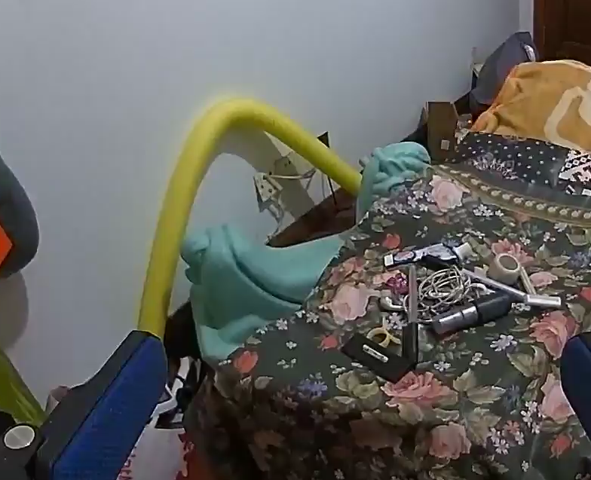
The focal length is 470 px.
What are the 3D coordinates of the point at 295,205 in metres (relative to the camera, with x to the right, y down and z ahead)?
(-0.002, -0.103, 1.381)

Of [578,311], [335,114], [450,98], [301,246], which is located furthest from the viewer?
[450,98]

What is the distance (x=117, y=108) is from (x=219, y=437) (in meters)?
0.669

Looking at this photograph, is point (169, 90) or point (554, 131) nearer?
point (554, 131)

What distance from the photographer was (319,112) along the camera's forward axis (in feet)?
4.397

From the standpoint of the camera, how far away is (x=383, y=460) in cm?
37.6

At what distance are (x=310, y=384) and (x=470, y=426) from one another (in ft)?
0.485

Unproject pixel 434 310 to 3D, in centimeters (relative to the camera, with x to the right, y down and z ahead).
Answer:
(14.3, 7.5, 46.6)

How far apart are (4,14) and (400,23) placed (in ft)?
4.367

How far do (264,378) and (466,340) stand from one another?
202mm

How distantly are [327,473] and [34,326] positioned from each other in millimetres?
719

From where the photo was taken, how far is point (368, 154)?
1.620 m

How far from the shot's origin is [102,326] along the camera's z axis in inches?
38.75

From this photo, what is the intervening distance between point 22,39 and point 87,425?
0.832 metres

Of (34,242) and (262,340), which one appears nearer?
(262,340)

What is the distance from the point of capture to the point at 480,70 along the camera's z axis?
6.702ft

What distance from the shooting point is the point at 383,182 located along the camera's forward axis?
0.933 metres

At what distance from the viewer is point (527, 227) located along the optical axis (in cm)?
58.6

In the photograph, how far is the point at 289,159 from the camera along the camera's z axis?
51.39 inches

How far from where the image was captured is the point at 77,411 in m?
0.085

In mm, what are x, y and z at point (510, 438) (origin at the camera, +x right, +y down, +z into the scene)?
(173, 170, 334)

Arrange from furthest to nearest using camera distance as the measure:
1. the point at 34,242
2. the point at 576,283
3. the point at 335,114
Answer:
the point at 335,114
the point at 34,242
the point at 576,283

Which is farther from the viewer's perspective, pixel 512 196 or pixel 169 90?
pixel 169 90
